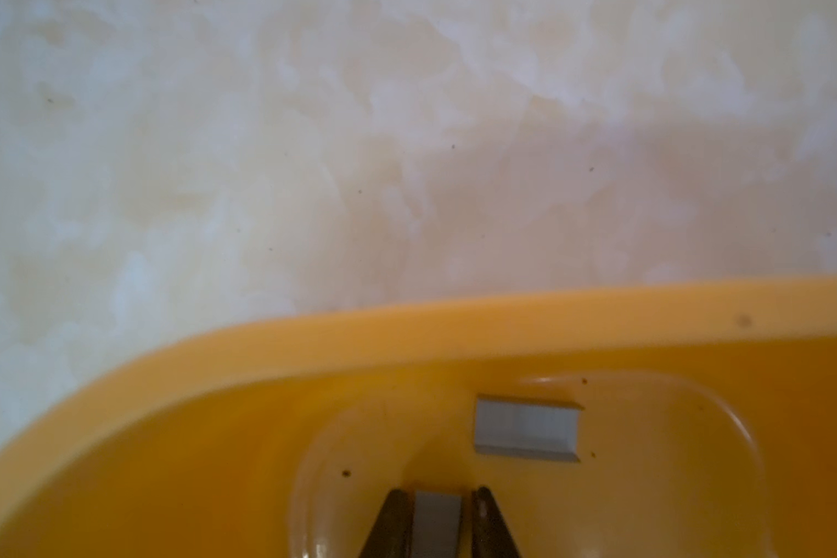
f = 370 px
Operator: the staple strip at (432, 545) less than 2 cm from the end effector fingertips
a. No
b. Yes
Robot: b
